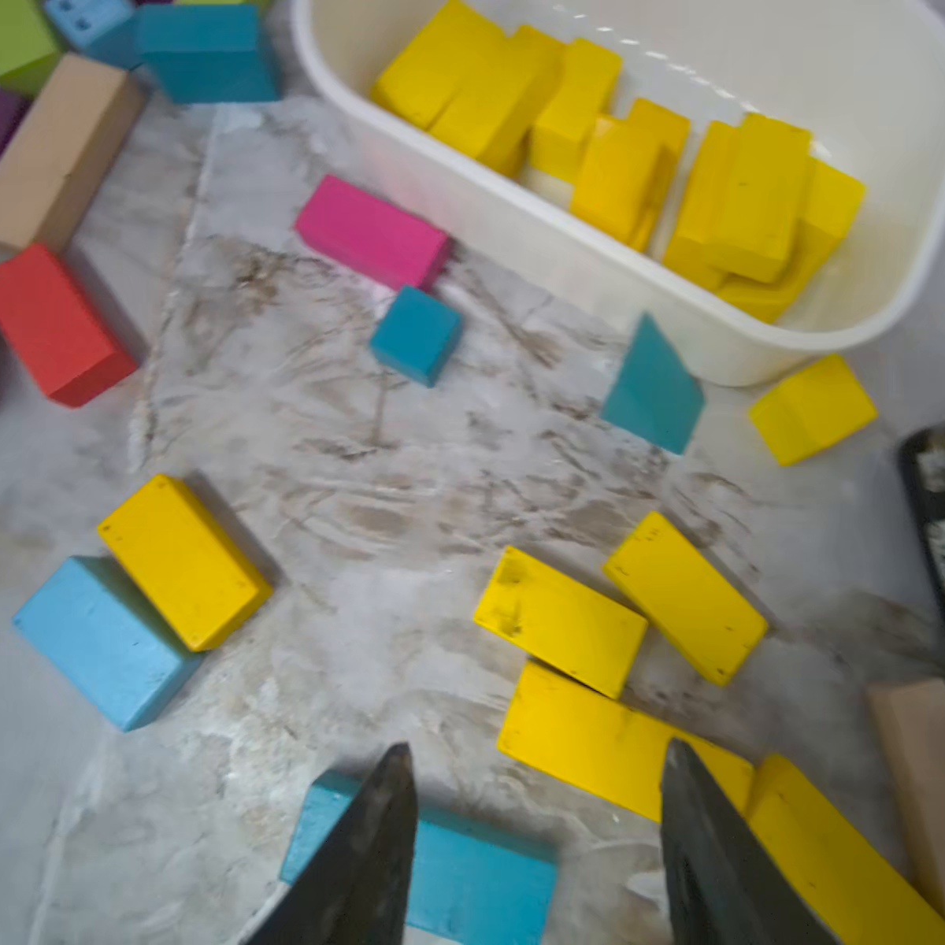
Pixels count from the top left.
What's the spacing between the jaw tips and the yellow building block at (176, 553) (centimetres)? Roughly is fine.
17 cm
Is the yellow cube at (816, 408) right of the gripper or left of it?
Right
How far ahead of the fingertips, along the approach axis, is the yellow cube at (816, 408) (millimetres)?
134 mm
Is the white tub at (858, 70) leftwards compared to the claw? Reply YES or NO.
NO
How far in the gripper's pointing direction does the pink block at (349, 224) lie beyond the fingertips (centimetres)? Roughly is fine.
18 cm
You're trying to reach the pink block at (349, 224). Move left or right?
Left
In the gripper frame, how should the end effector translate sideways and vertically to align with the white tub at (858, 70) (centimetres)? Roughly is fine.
Right by 14 cm, then up by 13 cm
